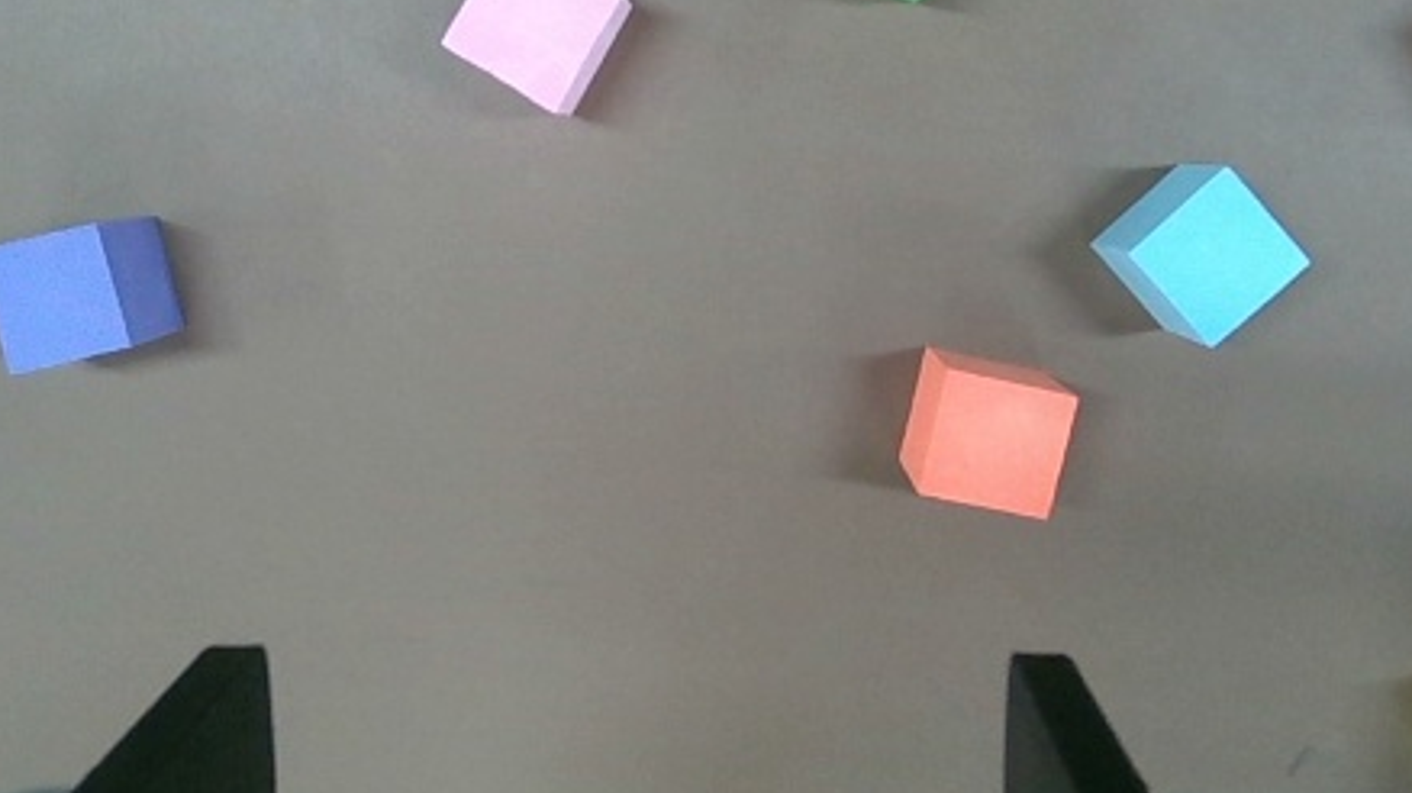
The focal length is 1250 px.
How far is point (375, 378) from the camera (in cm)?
63.7
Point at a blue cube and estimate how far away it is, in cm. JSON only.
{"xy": [1197, 256], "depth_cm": 56.5}
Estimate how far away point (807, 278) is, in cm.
63.0
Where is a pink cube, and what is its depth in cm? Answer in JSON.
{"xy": [536, 24], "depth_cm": 56.1}
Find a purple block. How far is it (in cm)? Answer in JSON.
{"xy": [82, 291], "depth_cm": 57.6}
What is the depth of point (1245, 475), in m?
0.636
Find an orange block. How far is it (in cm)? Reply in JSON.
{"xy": [994, 436], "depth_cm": 57.4}
